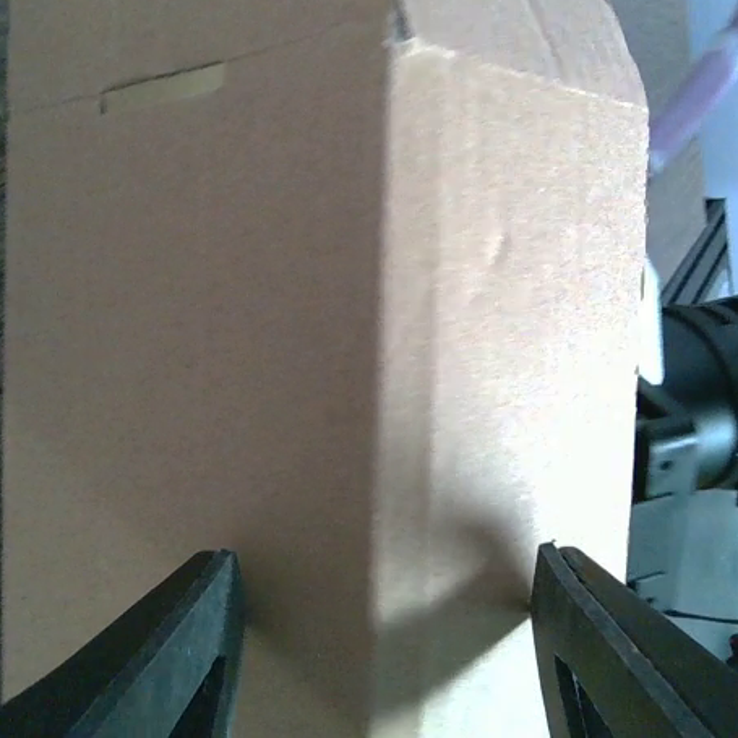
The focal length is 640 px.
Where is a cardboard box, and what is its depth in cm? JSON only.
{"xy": [325, 201], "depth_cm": 8.2}
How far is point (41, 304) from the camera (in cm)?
12.1
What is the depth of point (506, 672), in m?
0.092
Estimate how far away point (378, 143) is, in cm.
7.6
